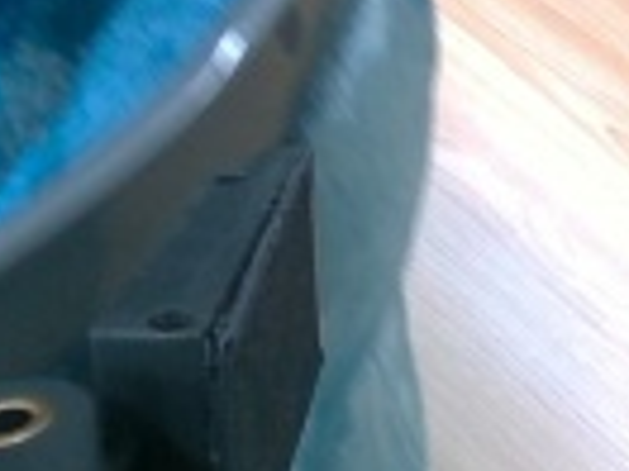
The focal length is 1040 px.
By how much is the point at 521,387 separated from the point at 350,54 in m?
0.271

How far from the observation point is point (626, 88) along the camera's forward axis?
0.500m

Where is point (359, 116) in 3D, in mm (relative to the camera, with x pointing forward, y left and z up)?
(181, -8, 21)

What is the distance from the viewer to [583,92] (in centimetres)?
50.2

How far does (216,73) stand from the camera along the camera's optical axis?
14.8 cm

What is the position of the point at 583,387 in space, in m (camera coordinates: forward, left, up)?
(0.416, -0.110, -0.062)

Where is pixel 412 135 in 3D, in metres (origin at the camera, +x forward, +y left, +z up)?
(0.200, -0.019, 0.019)

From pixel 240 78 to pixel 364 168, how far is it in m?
0.039

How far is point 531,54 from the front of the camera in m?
0.521

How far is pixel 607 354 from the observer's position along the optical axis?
1.387 feet

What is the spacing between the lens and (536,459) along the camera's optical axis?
403mm

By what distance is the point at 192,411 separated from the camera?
0.237 feet

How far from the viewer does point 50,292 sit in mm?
124

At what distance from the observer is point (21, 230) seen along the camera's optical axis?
12.5cm
